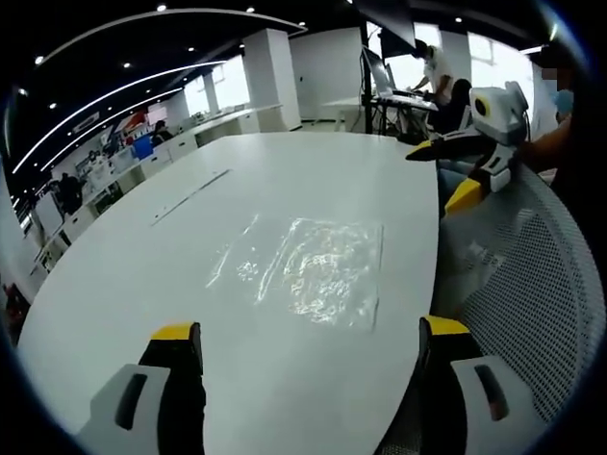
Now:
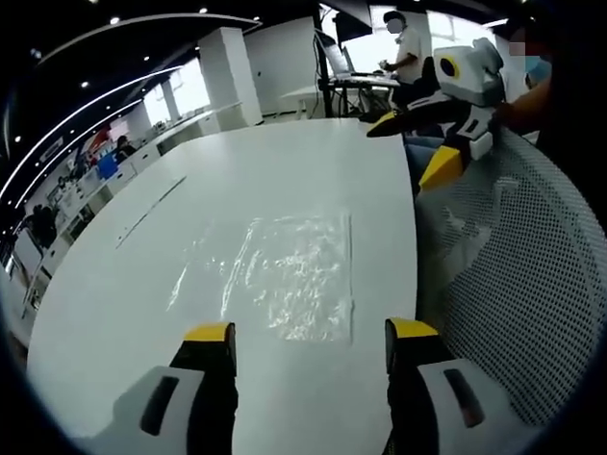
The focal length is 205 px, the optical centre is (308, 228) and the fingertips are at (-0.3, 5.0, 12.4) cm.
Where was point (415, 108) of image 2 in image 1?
[449, 139]
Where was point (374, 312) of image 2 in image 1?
[396, 311]
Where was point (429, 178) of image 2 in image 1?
[453, 204]
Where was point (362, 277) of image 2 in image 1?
[388, 280]
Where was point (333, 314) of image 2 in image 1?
[360, 307]
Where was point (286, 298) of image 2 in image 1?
[320, 289]
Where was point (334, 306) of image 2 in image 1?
[362, 300]
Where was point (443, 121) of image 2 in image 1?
[473, 153]
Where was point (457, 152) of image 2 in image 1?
[478, 185]
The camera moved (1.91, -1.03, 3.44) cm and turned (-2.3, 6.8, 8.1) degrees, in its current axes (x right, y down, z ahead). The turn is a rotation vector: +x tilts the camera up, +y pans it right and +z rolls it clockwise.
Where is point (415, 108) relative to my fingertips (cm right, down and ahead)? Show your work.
Match in image 1: (449, 139)
Lens distortion: too large to triangulate
Estimated depth: about 20.1 cm
Right of the camera: about 13.6 cm
Down from the camera: about -15.3 cm
From the fingertips = (right, down, depth) - fingertips = (13.6, -15.3, 20.1) - (-0.3, 5.0, 12.4) = (13.9, -20.3, 7.7) cm
Would the fingertips close on that exact spot? no
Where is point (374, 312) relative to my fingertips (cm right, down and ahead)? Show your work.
Match in image 1: (396, 311)
Lens distortion: large, but it mostly cancels out here
With the camera's turn undone = (396, 311) rotated by (2.3, -6.8, -8.1) degrees = (377, 287)
Shift in y = 287 - 312 = -25 px
Pixels from centre = 287 - 228 = 59 px
Depth = (focal length * move down - pixels from centre * move ahead) / shift = (205 * (-1.03) - 59 * 3.44) / (-25) = (-211.15 - 202.96) / (-25) = -414.11 / (-25) = 16.6 cm
Right of the camera: about 6.0 cm
Down from the camera: about 7.5 cm
From the fingertips = (right, down, depth) - fingertips = (6.0, 7.5, 16.6) - (-0.3, 5.0, 12.4) = (6.3, 2.5, 4.2) cm
Would the fingertips close on that exact spot? no
